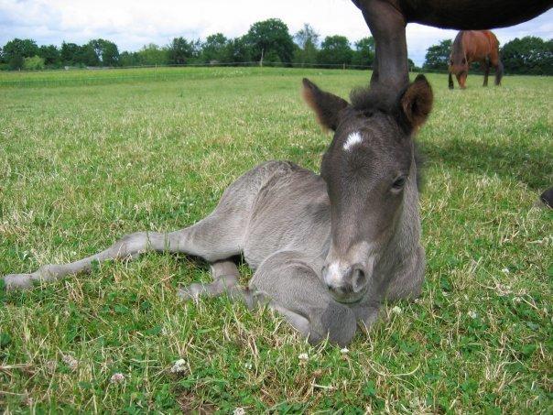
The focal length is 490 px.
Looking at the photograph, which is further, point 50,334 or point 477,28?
point 477,28

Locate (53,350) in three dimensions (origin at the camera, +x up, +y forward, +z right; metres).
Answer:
(-0.76, 2.58, -1.18)

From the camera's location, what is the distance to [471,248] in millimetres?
4340

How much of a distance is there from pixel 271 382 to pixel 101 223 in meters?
2.92

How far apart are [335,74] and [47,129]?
34933mm

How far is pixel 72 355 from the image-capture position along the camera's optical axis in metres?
2.56

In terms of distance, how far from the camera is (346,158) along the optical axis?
2812mm

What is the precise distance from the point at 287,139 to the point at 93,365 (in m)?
6.45

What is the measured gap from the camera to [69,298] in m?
3.22

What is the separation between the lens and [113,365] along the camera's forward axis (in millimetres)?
2510

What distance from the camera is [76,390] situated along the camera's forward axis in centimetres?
225

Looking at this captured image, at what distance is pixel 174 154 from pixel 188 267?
3.76m

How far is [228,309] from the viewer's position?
10.1 feet

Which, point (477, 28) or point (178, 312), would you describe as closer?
point (178, 312)

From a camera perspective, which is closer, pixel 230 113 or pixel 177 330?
pixel 177 330

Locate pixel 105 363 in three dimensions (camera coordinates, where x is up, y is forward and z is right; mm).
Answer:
(-782, 2447, -858)

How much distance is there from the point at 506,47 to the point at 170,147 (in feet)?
252

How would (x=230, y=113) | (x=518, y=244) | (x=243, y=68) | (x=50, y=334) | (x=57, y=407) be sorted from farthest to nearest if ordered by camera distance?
(x=243, y=68), (x=230, y=113), (x=518, y=244), (x=50, y=334), (x=57, y=407)

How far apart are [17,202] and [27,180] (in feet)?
3.79

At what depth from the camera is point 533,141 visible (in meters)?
8.26

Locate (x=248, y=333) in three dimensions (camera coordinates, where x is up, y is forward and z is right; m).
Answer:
(-0.72, 2.79, -0.16)

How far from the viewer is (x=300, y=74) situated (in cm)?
4425

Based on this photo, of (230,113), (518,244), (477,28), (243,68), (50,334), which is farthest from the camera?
(243,68)
